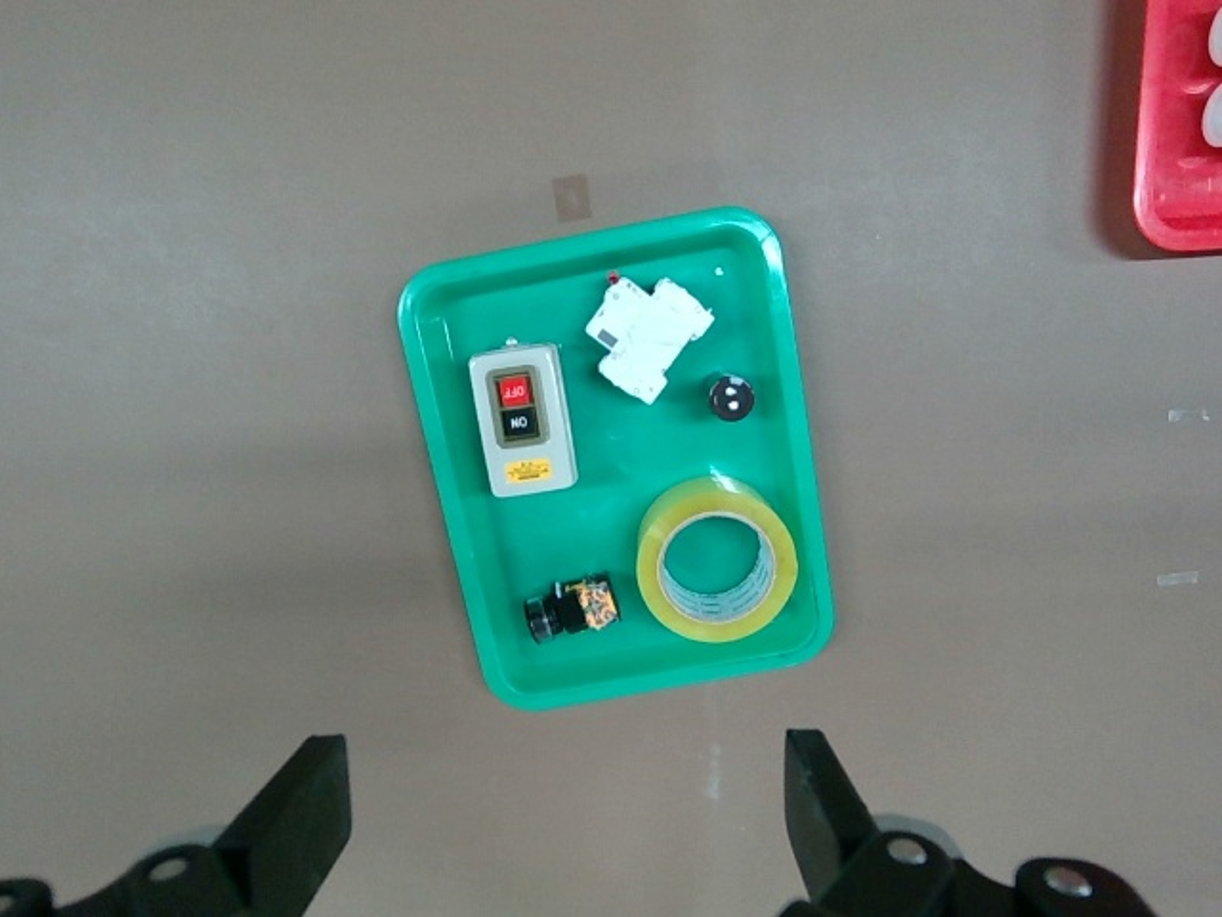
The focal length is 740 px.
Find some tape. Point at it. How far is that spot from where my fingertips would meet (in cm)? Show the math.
Where the fingertips would meet: pixel (570, 746), depth ~ 16.4 cm
Tape: pixel (728, 616), depth ~ 52.5 cm
Forward = object depth - fingertip depth = 52.5 - 16.4 = 36.1 cm
Right of the fingertips ~ 8.9 cm
Down from the fingertips ~ 4.4 cm
Distance = sqrt(forward**2 + right**2 + down**2) = sqrt(36.1**2 + 8.9**2 + 4.4**2) = 37.4 cm
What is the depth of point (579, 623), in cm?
54.0
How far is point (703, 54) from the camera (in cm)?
49.0
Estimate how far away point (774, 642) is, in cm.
55.6
